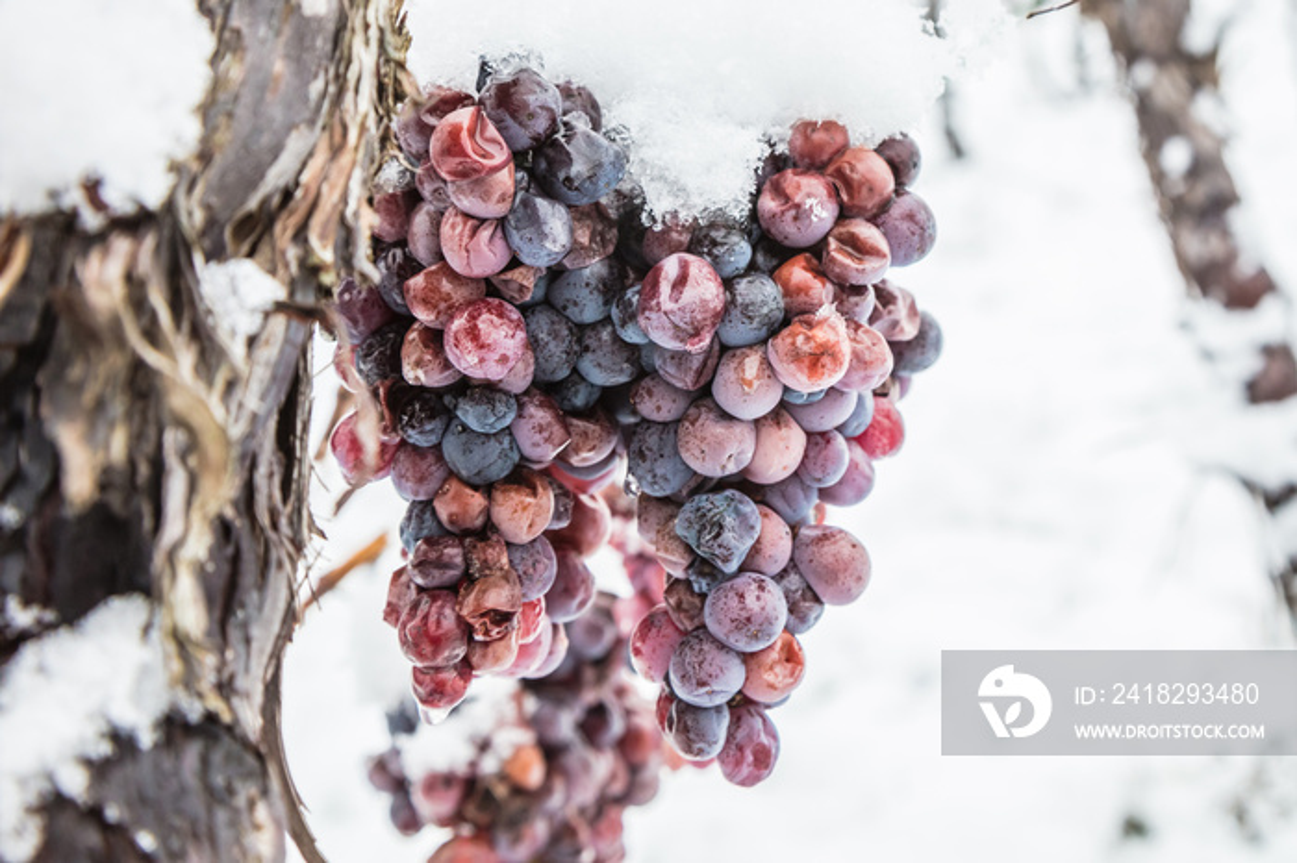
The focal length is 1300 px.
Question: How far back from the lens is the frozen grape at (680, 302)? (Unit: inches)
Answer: about 7.7 inches

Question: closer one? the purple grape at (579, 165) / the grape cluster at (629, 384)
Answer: the purple grape

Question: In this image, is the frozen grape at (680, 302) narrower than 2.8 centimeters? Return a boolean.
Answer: true

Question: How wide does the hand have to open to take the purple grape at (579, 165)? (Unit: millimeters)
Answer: about 14 millimeters

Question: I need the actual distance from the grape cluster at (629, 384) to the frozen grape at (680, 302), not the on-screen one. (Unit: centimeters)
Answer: about 3.2 centimeters

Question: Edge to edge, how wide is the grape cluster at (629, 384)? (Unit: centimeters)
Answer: about 9.9 centimeters

